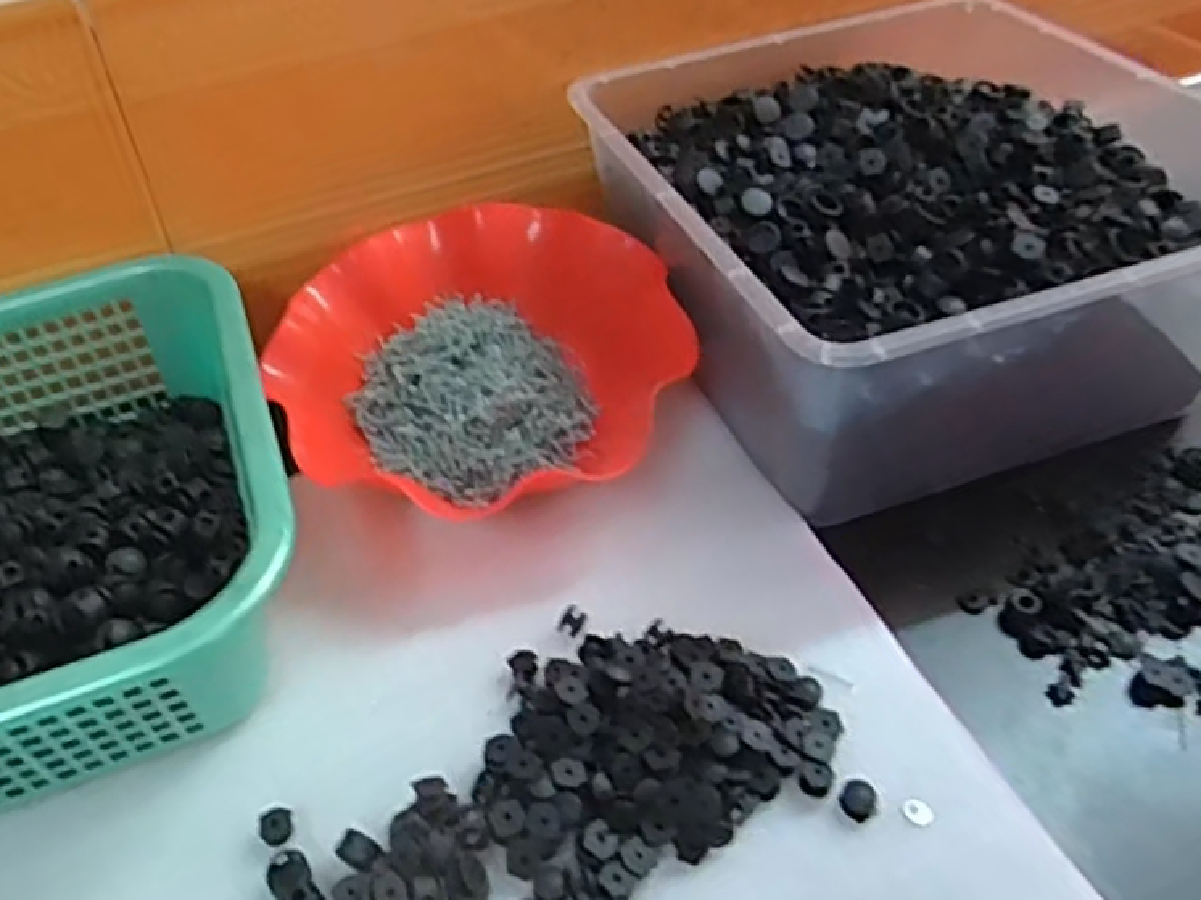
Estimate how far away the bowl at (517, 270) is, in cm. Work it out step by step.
Edge pixels: (259, 361), (698, 361)
Actual size ≈ 25.1 cm
Size in pixels = 698 − 259 = 439 px
Focal length ≈ 980 px
Depth = focal length × actual size / size in pixels = 980 × 25.1 / 439 = 56.0 cm
